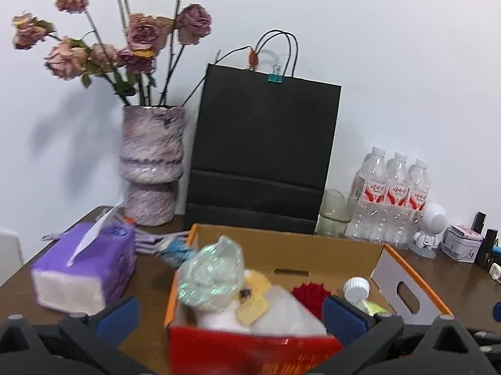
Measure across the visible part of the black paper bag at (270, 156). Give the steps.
Actual size ≈ 24.9 cm
Opposite edges: (194, 144), (327, 166)
Size in pixels = √((327 - 194)² + (166 - 144)²) = 135 px
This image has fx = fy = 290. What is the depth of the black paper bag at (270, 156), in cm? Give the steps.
Distance = focal length × actual size / size in pixels = 290 × 24.9 / 135 = 53.5 cm
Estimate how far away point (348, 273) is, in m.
0.47
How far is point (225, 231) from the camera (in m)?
0.44
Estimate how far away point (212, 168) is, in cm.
52.0
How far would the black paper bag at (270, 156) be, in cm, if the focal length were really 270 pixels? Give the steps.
Distance = focal length × actual size / size in pixels = 270 × 24.9 / 135 = 49.8 cm
